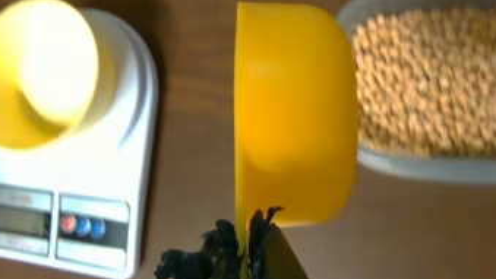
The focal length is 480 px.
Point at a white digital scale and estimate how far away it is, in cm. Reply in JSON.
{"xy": [66, 189], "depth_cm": 39.9}
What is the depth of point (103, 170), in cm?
39.1
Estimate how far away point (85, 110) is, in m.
0.335
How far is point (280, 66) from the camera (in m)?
0.107
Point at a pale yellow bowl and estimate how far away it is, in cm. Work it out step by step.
Pixel: (40, 67)
Endpoints: (6, 8), (61, 135)
Size in pixels = sqrt((61 - 6)^2 + (135 - 8)^2) = 138 px
True size ≈ 11.0 cm
Distance = focal length * true size / size in pixels = 480 * 11.0 / 138 = 38.3 cm
